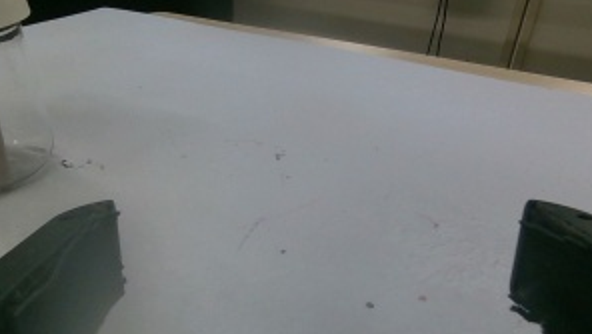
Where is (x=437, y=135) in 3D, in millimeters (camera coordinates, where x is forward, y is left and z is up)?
(299, -95, 21)

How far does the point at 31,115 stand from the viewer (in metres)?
0.232

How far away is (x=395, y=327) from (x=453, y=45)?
143.9 centimetres

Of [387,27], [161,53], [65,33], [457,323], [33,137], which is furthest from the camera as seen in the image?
[387,27]

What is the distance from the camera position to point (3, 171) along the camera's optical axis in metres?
0.228

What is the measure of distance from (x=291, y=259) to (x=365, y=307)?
0.040 metres

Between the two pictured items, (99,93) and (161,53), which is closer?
(99,93)

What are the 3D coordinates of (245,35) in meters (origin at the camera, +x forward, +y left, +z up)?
(0.506, 0.059, 0.151)

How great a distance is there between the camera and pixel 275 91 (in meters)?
0.364

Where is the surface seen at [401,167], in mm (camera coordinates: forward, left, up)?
(263, -62, 0)

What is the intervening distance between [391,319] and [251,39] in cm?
39.3

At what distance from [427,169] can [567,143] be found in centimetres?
10.7

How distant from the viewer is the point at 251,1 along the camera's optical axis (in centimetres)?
168.1

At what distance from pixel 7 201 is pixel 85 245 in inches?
8.06

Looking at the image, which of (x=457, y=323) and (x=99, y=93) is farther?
(x=99, y=93)

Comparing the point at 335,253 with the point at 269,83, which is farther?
the point at 269,83

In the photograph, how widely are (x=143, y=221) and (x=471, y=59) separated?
1433mm

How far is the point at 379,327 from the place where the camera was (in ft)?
0.535

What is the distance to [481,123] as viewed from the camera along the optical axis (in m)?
0.317

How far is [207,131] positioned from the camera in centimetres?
30.1

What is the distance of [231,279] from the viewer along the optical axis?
0.600 feet

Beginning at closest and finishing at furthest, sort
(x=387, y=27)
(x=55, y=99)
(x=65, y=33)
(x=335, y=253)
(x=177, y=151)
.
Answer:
(x=335, y=253) < (x=177, y=151) < (x=55, y=99) < (x=65, y=33) < (x=387, y=27)

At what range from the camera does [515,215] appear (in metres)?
0.225
